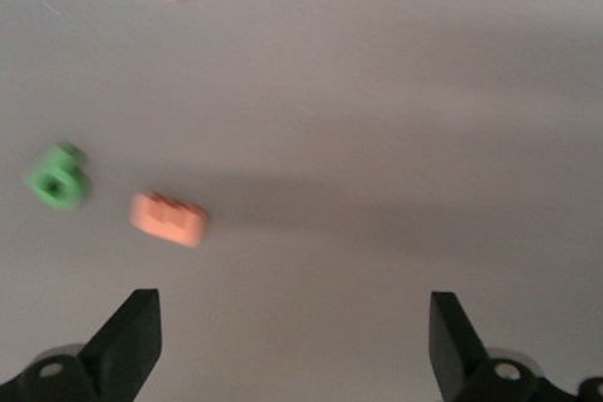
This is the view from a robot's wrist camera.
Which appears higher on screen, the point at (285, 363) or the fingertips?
the fingertips
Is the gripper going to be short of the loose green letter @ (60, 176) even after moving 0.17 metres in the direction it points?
no
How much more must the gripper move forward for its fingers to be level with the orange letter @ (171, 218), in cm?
9.7
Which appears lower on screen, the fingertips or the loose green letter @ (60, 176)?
the fingertips
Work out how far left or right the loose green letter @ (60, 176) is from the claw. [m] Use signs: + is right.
-0.131
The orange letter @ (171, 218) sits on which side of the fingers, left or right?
left
